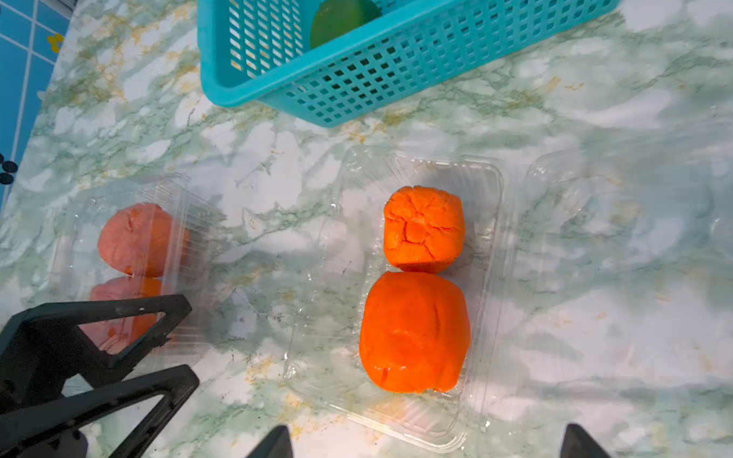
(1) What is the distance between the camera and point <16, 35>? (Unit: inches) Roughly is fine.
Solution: 25
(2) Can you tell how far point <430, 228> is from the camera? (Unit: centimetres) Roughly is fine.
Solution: 24
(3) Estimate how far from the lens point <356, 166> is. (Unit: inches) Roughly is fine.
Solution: 13
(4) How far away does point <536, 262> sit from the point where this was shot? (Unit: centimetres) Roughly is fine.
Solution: 25
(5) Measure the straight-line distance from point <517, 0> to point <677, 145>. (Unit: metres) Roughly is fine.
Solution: 0.15
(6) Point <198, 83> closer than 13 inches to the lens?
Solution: no
